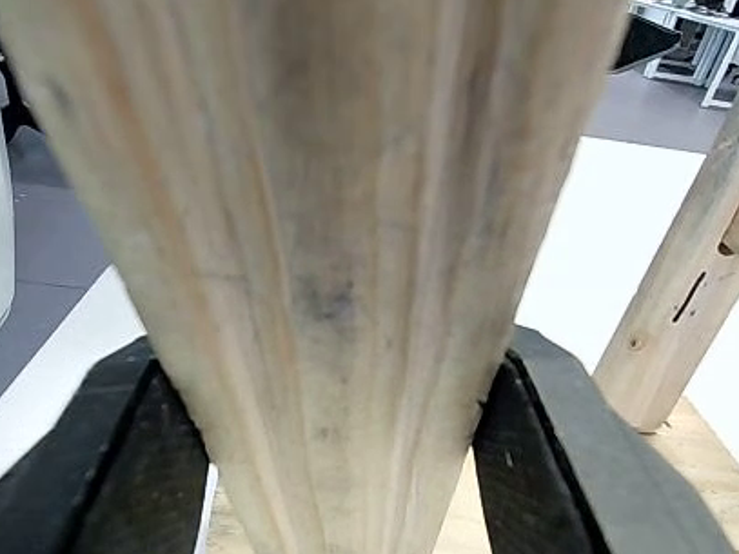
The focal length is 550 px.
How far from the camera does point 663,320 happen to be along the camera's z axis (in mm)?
243

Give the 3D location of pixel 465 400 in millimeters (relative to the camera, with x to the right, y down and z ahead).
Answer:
(13, 17, 76)

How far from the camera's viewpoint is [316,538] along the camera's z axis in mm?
96

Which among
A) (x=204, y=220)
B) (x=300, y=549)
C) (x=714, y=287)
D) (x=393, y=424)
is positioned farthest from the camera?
(x=714, y=287)

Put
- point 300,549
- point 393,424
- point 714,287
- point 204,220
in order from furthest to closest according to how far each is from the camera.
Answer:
point 714,287 → point 300,549 → point 393,424 → point 204,220

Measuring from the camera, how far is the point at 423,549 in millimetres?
114

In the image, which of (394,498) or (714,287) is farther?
(714,287)

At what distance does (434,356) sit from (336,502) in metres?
0.036

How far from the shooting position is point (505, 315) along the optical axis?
6.6cm

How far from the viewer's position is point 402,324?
0.202 feet

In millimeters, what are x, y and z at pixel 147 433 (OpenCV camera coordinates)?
(-27, 19, 64)

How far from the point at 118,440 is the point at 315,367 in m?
0.023

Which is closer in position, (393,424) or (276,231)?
(276,231)

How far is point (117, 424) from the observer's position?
0.060m

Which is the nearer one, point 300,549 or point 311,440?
point 311,440

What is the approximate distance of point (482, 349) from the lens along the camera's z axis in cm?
6.8

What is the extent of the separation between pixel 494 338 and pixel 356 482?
0.033 meters

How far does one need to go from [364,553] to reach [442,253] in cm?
7.1

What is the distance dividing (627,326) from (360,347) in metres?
0.223

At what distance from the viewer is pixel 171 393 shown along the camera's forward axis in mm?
72

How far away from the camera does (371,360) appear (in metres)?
0.065

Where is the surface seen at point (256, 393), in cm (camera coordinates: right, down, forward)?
(-1.4, 1.5, 6.8)
